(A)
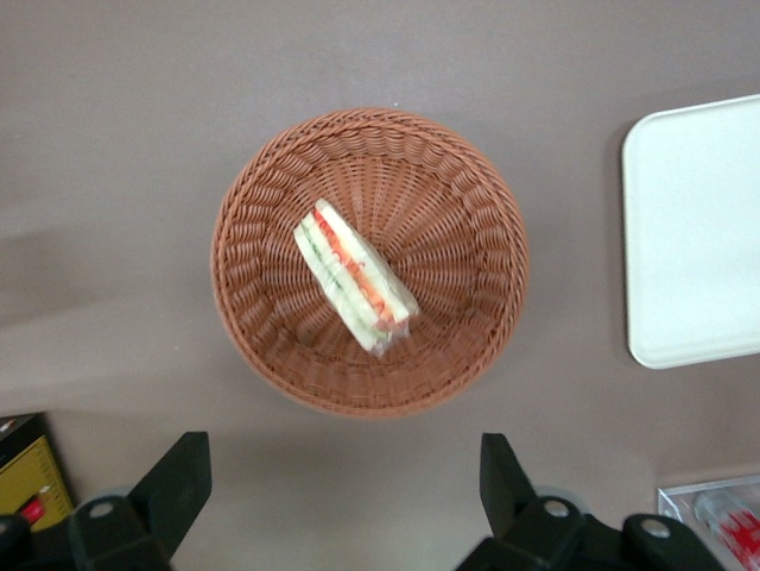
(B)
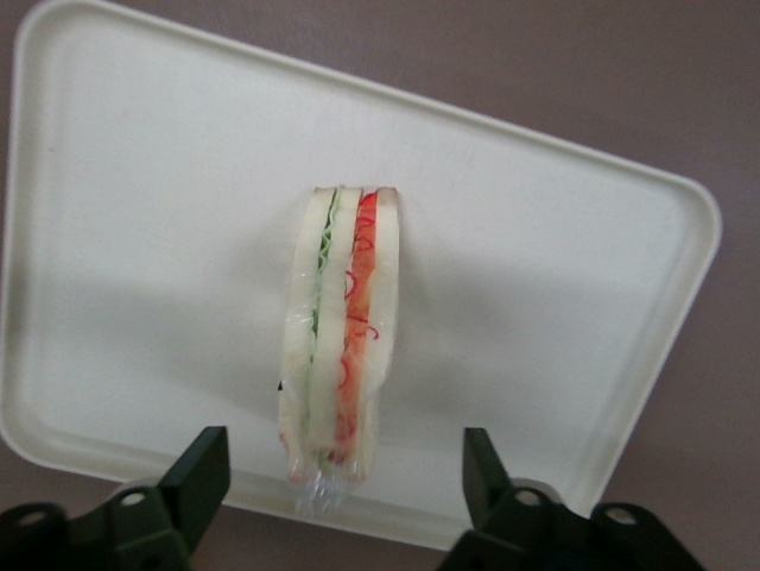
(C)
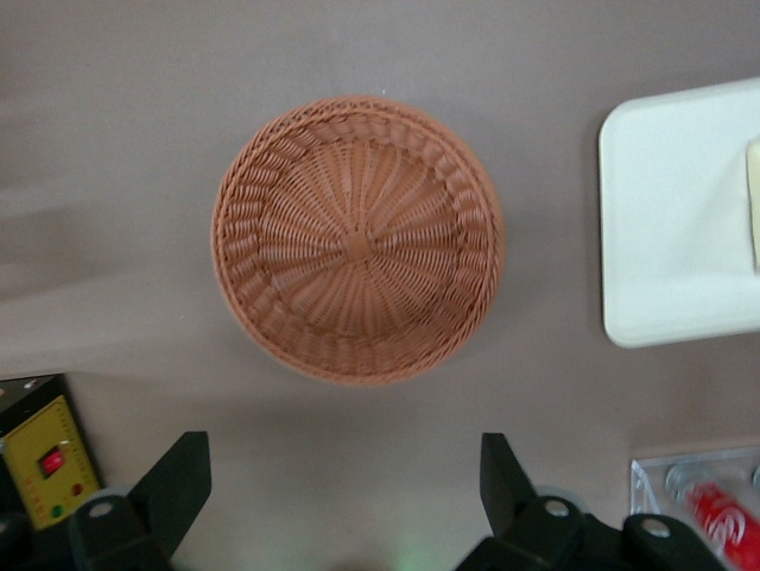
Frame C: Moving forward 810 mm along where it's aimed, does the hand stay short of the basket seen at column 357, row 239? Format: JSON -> {"value": false}
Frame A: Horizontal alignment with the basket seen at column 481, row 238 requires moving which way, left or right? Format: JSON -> {"value": "right"}
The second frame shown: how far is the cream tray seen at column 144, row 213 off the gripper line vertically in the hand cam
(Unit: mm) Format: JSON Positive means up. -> {"up_mm": 79}
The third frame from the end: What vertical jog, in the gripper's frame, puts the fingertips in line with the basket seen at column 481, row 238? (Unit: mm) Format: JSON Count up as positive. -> {"up_mm": 55}
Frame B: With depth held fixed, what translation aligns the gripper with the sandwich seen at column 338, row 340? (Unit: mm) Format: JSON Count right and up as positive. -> {"right_mm": -6, "up_mm": 27}
